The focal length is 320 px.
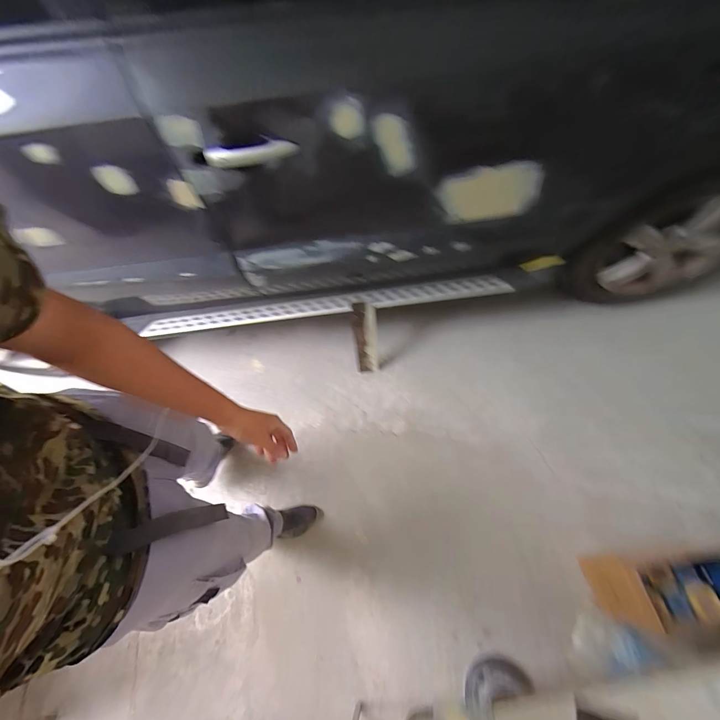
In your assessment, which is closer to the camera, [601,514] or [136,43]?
[136,43]

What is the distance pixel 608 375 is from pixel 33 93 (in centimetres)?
199.8

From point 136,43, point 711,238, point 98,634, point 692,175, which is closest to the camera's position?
point 98,634

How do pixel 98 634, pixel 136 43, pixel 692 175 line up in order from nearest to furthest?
pixel 98 634 < pixel 136 43 < pixel 692 175

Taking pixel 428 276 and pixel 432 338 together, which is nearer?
pixel 428 276

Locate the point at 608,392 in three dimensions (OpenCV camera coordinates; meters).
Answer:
(1.055, 0.137, 1.346)

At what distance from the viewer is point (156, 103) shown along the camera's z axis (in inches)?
25.37

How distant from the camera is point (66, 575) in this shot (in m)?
0.290

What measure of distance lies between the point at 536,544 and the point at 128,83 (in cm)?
159.5

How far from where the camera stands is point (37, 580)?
23.8 centimetres

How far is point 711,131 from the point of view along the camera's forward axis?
32.49 inches

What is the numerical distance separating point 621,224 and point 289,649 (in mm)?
1753

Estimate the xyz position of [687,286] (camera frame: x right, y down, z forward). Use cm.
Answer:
(138.4, -31.2, 134.1)

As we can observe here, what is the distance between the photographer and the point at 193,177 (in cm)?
72.6

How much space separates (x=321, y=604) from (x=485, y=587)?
1.789 ft

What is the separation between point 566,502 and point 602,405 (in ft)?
1.661

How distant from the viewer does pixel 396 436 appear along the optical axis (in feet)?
4.270

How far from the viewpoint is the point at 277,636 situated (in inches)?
41.00

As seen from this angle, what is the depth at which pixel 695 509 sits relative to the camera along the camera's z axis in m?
1.075

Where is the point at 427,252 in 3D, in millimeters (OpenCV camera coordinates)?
(214, -342, 1012)

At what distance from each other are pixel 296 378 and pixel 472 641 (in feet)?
3.615

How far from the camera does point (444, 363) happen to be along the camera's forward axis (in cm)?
142.8
